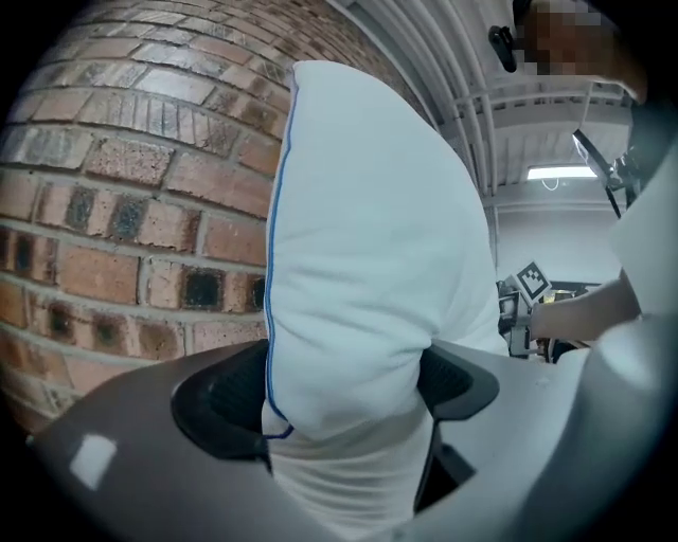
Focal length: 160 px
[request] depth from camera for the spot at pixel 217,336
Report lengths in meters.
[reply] 0.150 m
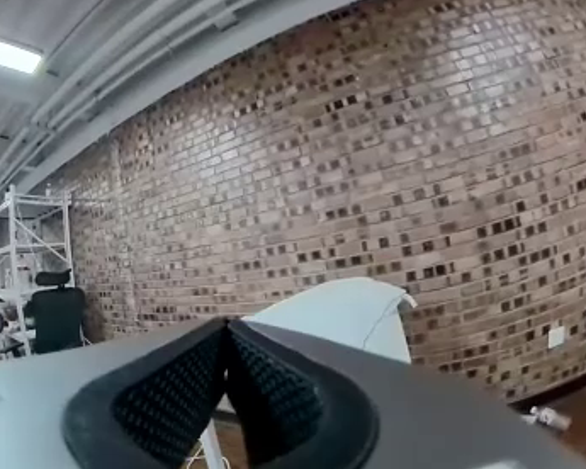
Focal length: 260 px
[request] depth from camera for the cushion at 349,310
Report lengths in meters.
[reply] 0.850 m
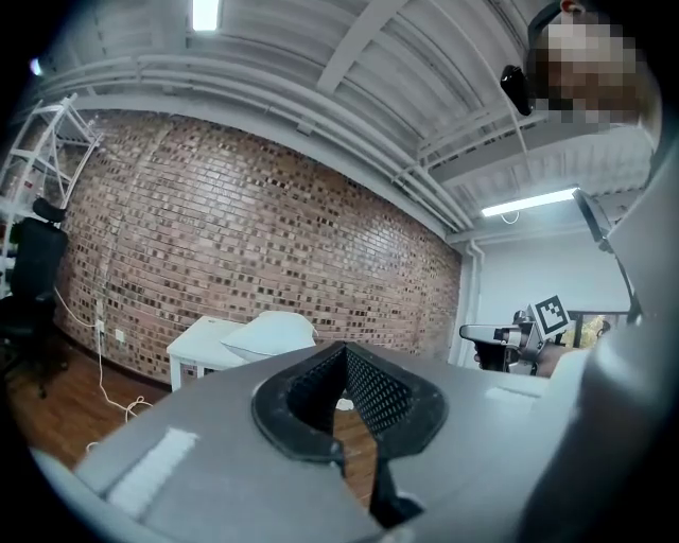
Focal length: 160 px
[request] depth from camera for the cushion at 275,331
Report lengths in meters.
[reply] 0.689 m
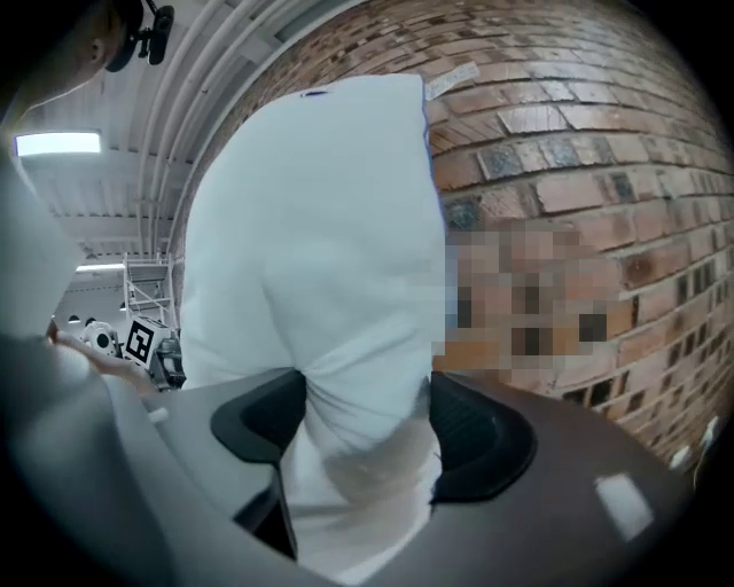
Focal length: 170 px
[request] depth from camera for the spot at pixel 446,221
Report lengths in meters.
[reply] 0.210 m
